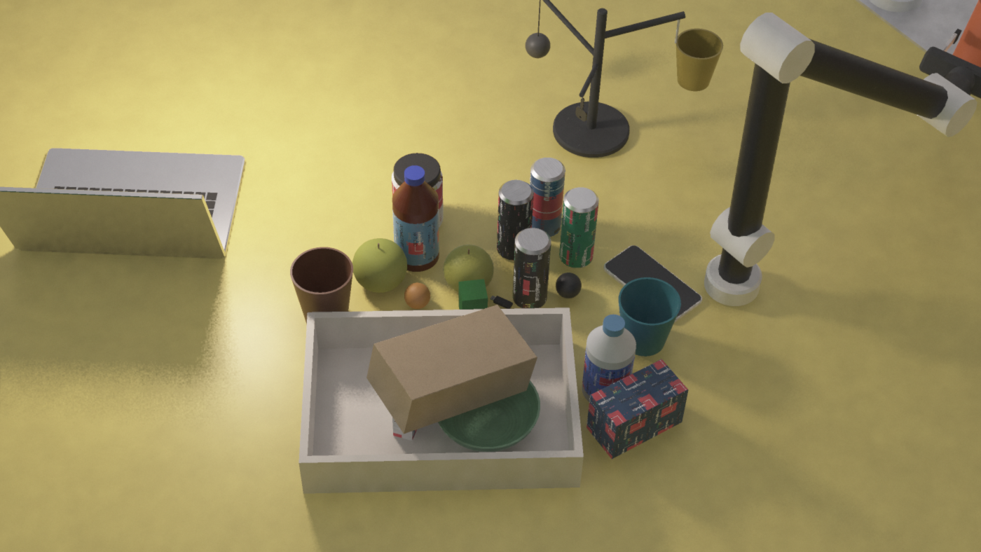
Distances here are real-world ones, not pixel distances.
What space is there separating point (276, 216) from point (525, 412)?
1.817 ft

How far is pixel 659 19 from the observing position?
2338 mm

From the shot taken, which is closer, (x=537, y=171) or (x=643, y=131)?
(x=537, y=171)

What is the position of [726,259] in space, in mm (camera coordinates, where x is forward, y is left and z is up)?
(2204, -353, 25)

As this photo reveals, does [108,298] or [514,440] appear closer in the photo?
[514,440]

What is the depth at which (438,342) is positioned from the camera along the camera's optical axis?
2006 millimetres

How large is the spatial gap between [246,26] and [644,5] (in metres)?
0.73

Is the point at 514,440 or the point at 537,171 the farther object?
the point at 537,171

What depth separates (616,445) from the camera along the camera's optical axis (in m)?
2.04

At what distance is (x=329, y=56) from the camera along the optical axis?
102.78 inches

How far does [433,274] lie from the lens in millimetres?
2279

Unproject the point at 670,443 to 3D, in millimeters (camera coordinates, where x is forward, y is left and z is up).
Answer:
(2078, -254, -237)

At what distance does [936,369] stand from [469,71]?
954 mm

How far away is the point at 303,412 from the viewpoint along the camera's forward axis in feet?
6.59

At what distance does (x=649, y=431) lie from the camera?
2.06 m

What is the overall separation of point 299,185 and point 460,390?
1.924ft

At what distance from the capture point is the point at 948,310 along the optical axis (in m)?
2.25
